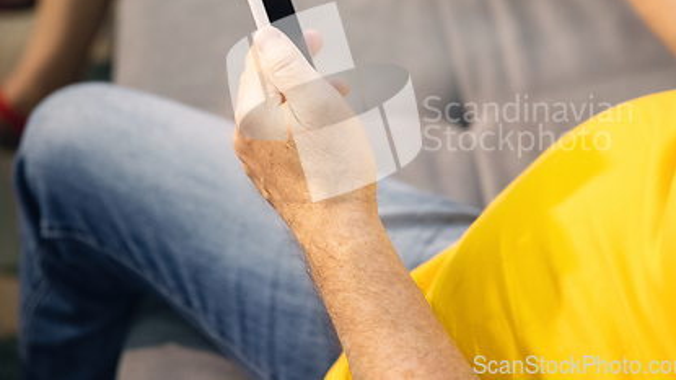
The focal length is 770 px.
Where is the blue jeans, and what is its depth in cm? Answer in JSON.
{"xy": [171, 238], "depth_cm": 65.9}
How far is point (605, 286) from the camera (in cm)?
50.6
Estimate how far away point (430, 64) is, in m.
0.861
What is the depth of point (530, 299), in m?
0.523
